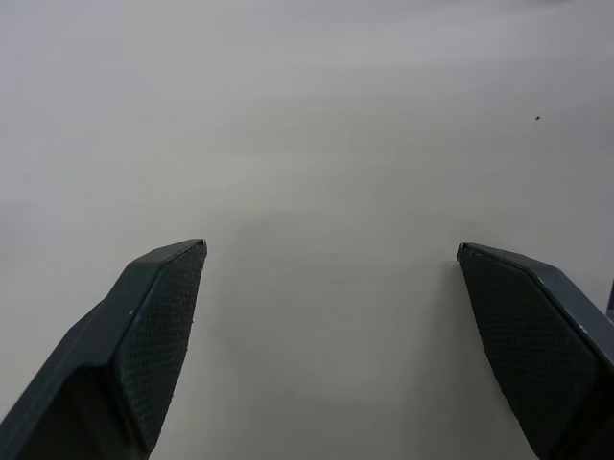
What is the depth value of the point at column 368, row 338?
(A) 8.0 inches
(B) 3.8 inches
(B)
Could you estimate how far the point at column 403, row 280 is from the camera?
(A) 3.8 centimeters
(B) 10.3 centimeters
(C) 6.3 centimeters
(B)
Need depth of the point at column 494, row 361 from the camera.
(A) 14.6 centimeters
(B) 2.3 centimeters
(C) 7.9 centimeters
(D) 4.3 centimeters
(C)
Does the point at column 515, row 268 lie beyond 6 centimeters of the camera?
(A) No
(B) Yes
(B)
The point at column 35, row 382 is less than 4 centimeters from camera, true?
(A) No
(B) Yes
(A)
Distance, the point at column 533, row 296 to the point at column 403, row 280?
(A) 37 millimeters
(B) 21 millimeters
(A)
